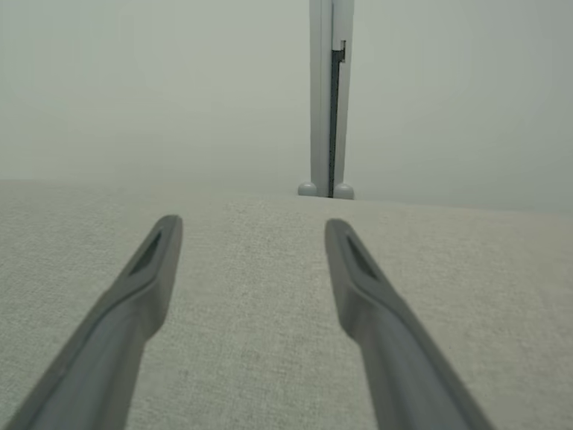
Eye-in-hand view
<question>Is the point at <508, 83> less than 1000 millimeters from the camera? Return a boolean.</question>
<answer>True</answer>
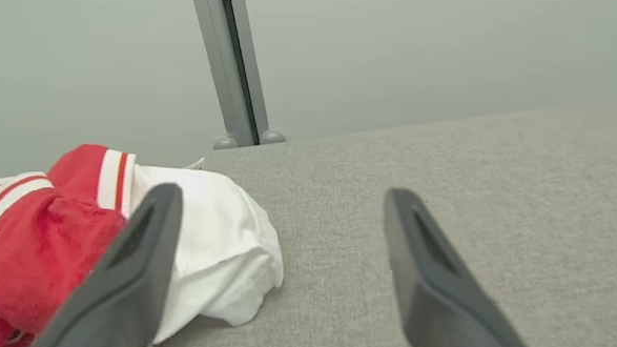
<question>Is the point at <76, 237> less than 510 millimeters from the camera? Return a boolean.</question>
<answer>True</answer>
